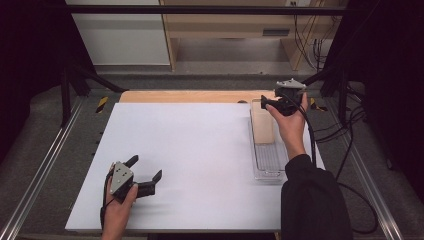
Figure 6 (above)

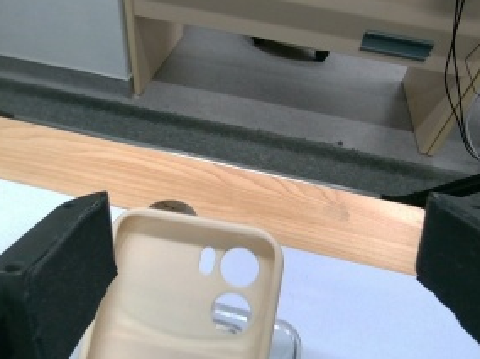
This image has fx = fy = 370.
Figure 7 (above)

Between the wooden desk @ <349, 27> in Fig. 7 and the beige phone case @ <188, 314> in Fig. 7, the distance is 3.9ft.
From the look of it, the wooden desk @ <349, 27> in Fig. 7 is 3.8ft from the camera.
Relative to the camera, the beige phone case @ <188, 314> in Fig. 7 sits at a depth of 0.5ft.
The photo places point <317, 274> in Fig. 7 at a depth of 0.9ft.
